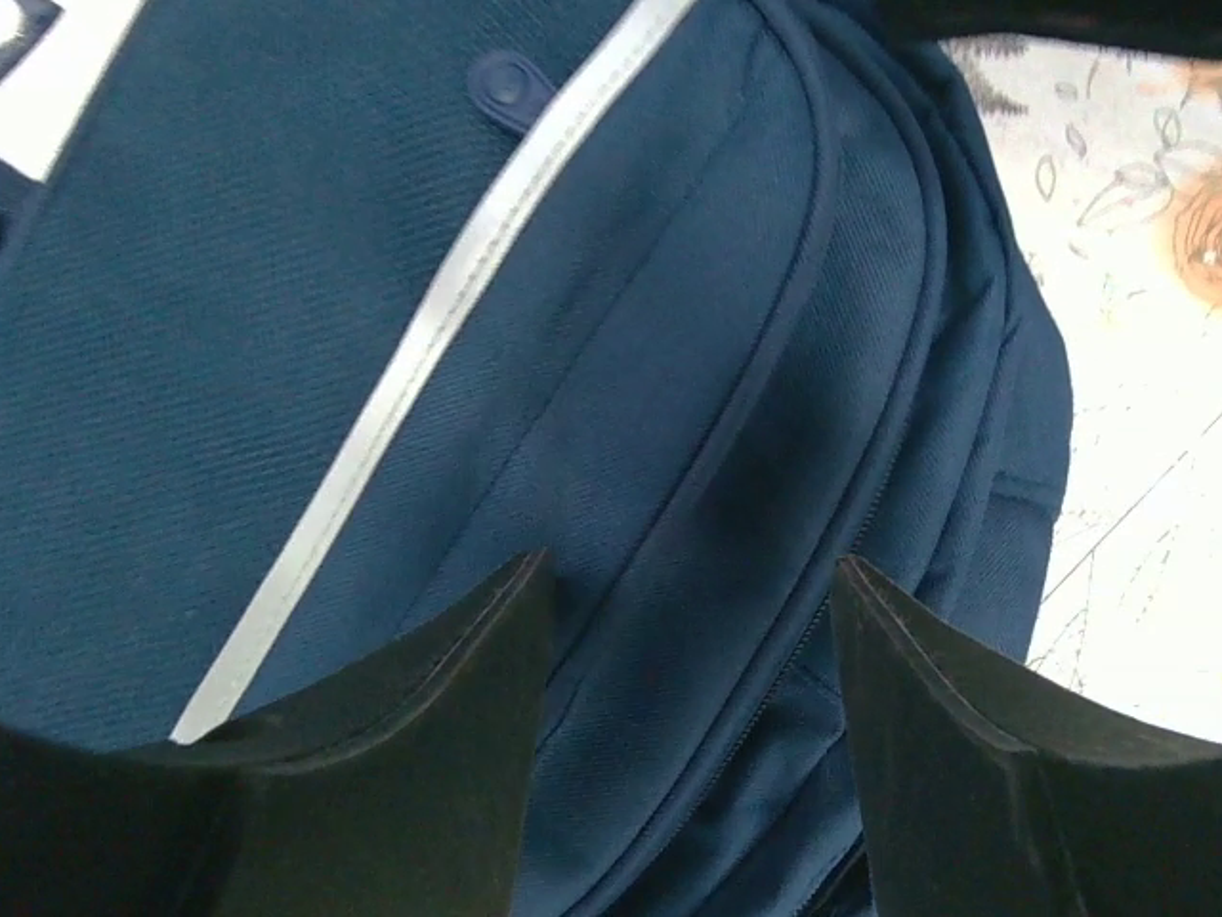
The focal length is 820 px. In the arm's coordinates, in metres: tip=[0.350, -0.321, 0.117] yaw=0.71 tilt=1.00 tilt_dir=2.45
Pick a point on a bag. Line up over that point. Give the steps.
Bag: at (224, 459)
Spot straight below the gripper: (701, 570)
Gap right in the picture: about -0.090 m
Gap up in the picture: about 0.021 m
Picture right, in the arm's axes = (cos(yaw), sin(yaw)) = (cos(0.71), sin(0.71)) = (0.758, 0.652)
Picture up, in the arm's axes = (-sin(yaw), cos(yaw)) = (-0.652, 0.758)
Move = gap right * picture right + gap up * picture up = -0.090 * (0.758, 0.652) + 0.021 * (-0.652, 0.758) = (-0.082, -0.043) m
New position = tip + move = (0.350, -0.321) + (-0.082, -0.043) = (0.268, -0.364) m
Length of the move = sqrt((-0.082)^2 + (-0.043)^2) = 0.093 m
Lined up already (within 0.02 m)? 0.093 >= 0.02, so no
